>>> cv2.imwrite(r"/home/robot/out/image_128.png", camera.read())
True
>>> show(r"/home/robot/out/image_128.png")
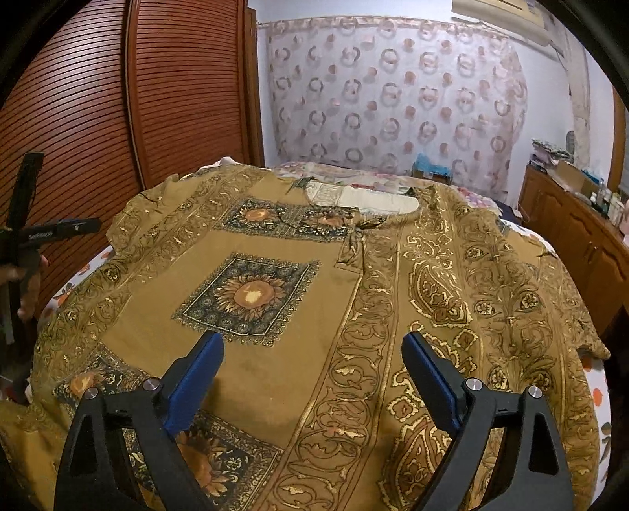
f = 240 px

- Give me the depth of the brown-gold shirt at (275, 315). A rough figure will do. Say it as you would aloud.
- one hundred eighty-two millimetres
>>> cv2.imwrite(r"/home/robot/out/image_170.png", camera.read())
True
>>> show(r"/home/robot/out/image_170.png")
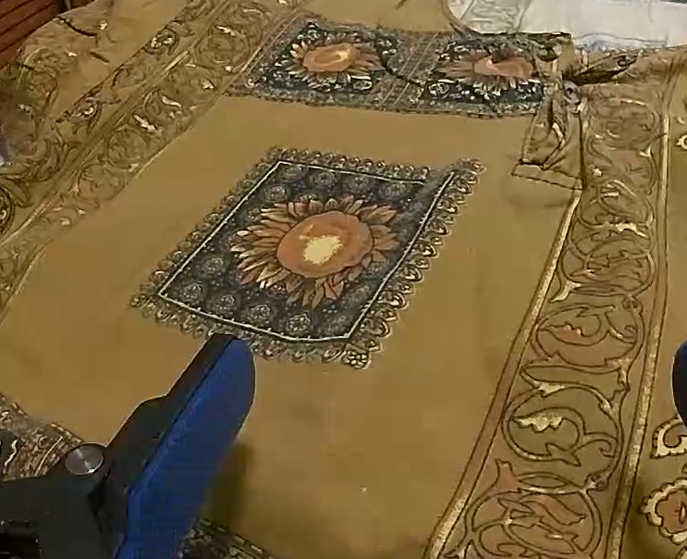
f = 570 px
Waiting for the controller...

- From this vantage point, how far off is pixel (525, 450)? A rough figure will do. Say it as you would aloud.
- one hundred thirty-six millimetres
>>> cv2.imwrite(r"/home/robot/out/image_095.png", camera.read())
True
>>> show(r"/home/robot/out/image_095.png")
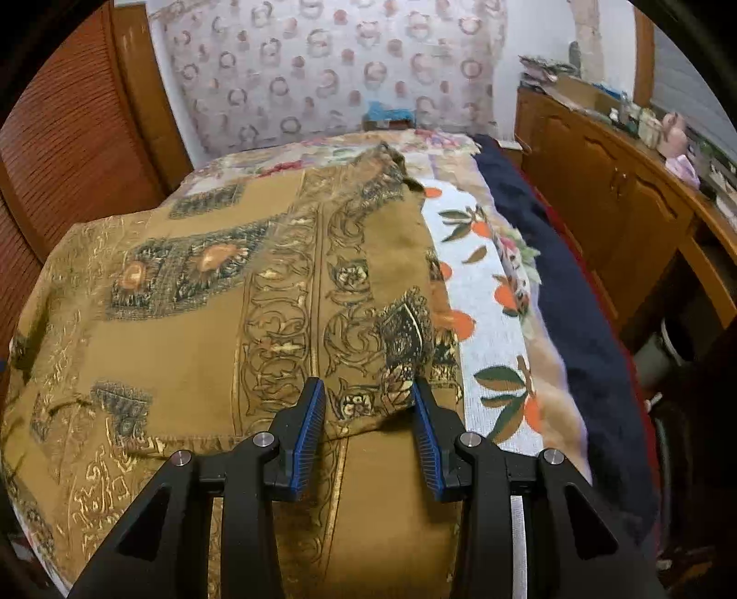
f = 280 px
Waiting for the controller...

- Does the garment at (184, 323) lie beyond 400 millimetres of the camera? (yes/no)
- no
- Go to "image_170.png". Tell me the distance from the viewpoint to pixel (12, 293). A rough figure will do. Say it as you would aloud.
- two hundred twenty-two millimetres
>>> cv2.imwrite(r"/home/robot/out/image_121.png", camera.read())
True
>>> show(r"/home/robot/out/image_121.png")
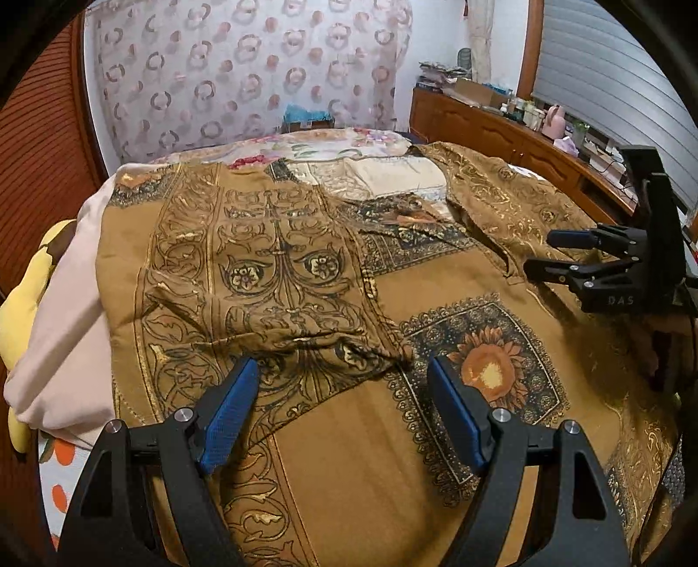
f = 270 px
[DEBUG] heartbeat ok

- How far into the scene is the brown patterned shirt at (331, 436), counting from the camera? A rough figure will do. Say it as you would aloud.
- one hundred four millimetres
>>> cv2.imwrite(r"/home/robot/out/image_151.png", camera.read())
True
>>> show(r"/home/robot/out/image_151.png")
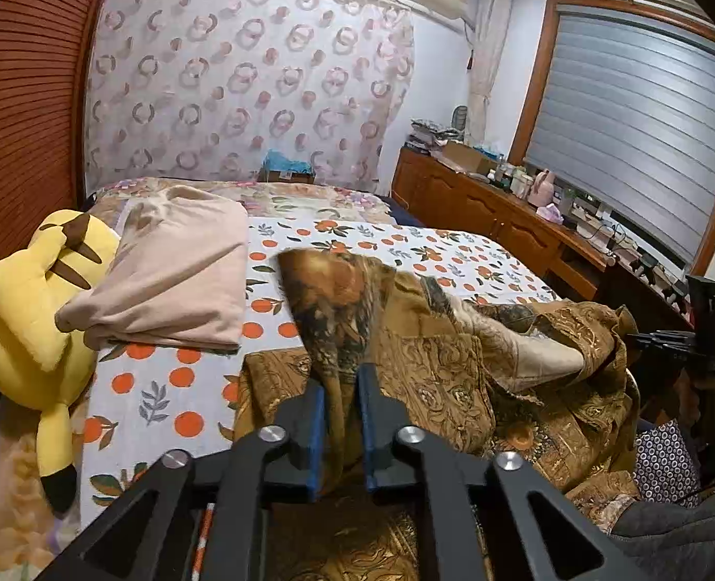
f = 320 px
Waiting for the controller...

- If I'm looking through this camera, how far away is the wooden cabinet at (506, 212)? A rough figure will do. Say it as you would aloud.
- one thousand five hundred sixty-two millimetres
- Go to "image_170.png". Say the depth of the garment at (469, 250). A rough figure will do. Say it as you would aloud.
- one hundred eighty-eight millimetres
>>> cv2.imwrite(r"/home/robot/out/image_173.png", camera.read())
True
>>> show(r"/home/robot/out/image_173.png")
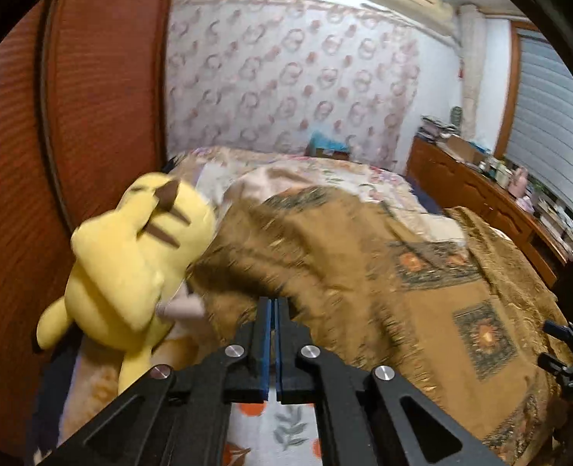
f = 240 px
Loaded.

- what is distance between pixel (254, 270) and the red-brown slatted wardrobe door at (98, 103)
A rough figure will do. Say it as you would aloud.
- seven hundred fifty millimetres
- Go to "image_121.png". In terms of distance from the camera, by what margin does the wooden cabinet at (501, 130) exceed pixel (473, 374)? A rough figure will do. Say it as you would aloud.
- one thousand two millimetres
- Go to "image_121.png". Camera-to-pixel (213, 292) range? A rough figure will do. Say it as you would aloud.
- one hundred thirty millimetres
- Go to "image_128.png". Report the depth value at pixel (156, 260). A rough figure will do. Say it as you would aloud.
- two hundred forty-four millimetres
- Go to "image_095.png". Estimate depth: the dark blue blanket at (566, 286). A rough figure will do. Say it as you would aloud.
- five hundred millimetres
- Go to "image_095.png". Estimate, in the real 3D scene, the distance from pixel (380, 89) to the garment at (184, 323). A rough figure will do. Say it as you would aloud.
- one thousand nine hundred twenty-eight millimetres
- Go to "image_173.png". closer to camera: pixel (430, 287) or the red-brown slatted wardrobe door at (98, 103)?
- pixel (430, 287)
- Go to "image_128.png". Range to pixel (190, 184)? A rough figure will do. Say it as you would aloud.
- three hundred thirty-one millimetres
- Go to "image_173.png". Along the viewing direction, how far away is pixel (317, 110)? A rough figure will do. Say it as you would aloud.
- one thousand eight hundred twenty-eight millimetres
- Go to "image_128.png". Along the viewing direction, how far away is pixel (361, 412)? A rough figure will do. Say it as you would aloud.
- one hundred eighteen millimetres
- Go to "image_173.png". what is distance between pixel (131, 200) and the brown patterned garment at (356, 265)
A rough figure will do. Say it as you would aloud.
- three hundred eighty-four millimetres
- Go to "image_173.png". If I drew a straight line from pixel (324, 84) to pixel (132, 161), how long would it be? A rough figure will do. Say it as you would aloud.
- one thousand six hundred twenty millimetres
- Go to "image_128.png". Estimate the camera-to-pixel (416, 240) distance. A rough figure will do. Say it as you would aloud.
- two hundred fifty-four millimetres
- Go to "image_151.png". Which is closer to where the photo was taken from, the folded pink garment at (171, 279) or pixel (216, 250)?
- the folded pink garment at (171, 279)
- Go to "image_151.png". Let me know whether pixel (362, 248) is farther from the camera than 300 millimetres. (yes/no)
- yes
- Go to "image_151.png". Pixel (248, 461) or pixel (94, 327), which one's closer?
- pixel (248, 461)
